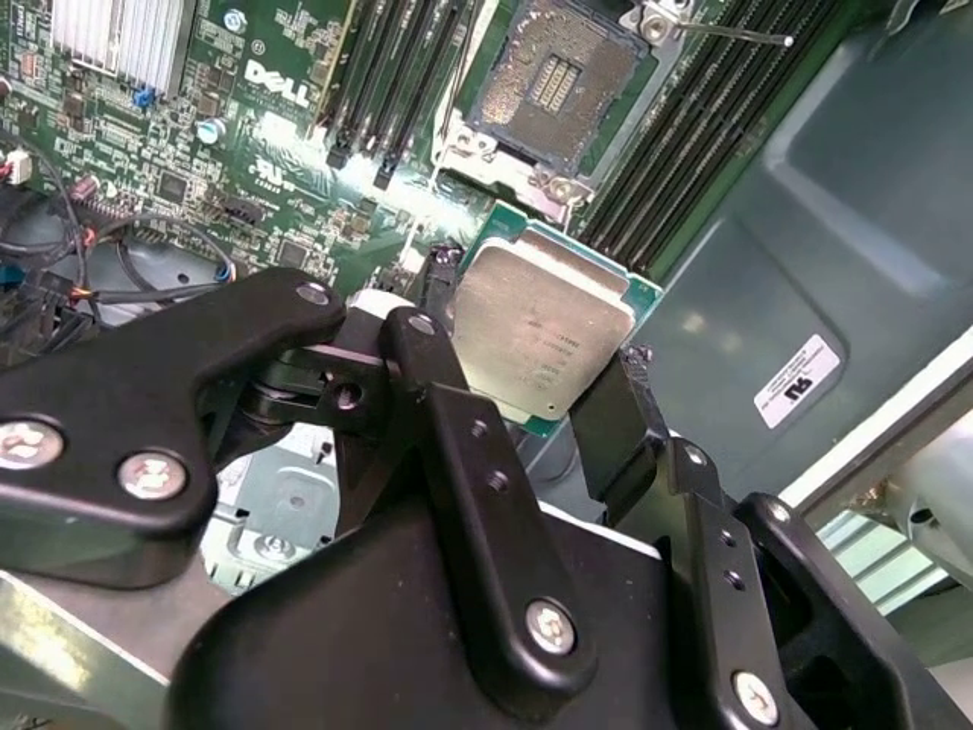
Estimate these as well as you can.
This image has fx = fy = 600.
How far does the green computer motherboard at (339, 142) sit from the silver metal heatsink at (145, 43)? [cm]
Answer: 7.9
